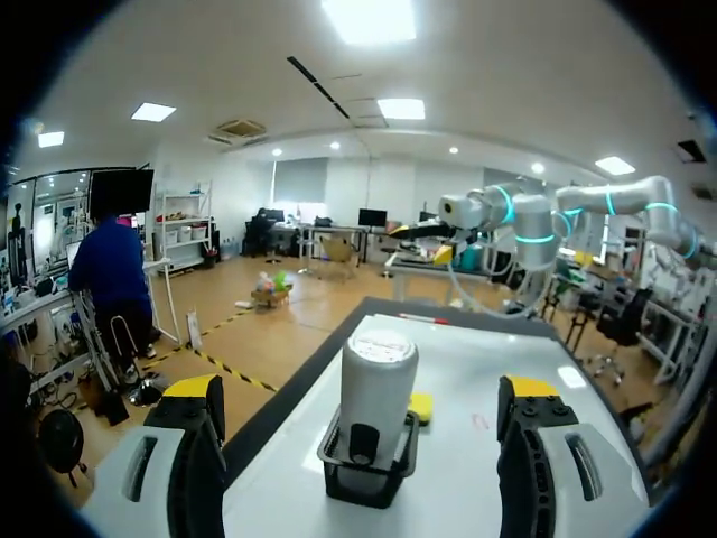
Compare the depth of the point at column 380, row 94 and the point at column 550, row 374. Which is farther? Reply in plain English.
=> My answer is the point at column 380, row 94.
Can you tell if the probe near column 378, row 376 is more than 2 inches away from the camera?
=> Yep
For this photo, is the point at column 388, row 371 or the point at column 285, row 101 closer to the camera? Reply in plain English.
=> Looks like the point at column 388, row 371.
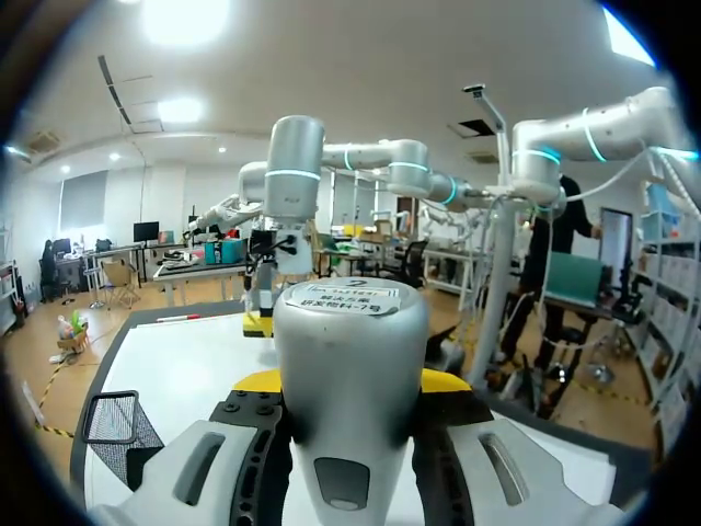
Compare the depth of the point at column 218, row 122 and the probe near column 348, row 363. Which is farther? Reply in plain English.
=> My answer is the point at column 218, row 122.
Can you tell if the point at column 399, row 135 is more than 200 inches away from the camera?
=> Nope
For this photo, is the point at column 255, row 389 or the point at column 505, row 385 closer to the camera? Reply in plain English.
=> Looks like the point at column 255, row 389.
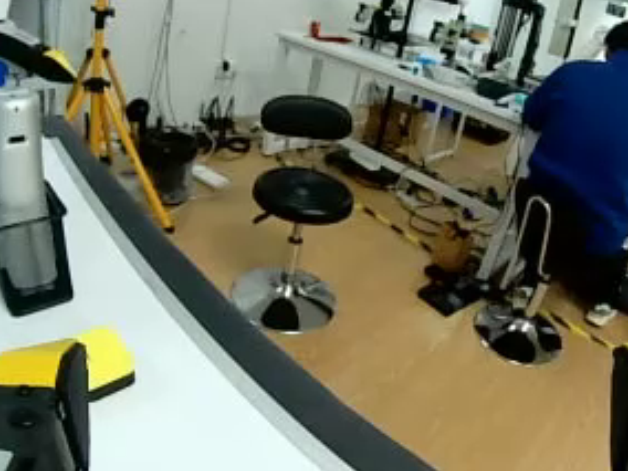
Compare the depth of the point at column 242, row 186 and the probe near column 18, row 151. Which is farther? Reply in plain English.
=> My answer is the point at column 242, row 186.
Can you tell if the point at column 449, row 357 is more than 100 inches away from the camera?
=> Nope
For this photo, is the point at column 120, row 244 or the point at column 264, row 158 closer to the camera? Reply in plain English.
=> Looks like the point at column 120, row 244.
